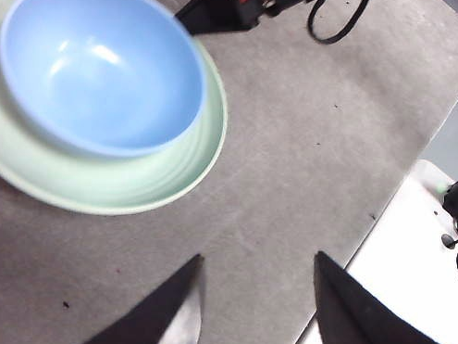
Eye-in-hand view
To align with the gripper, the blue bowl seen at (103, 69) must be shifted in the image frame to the right.
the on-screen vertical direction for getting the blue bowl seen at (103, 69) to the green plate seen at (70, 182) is down
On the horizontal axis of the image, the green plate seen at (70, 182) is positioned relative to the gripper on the left.
